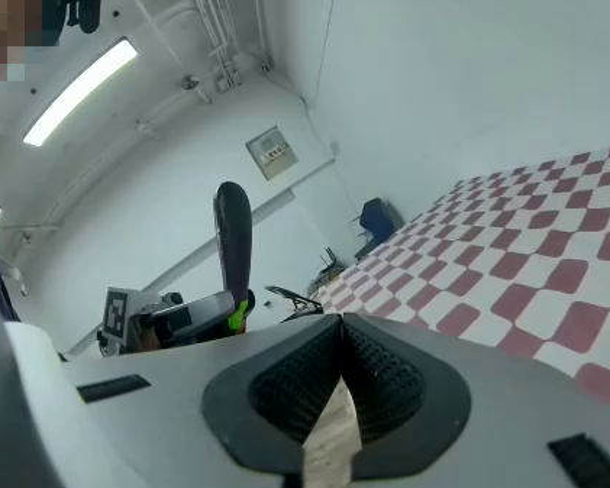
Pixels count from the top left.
camera range to the eggplant at column 231, row 244 ... 0.24 m
the surface at column 213, row 175 to the eggplant at column 231, row 244 straight line ... 2.67 m
the surface at column 374, row 107 / the surface at column 205, row 41 distance ... 2.06 m
camera depth of the surface at column 205, row 41 ... 1.70 m
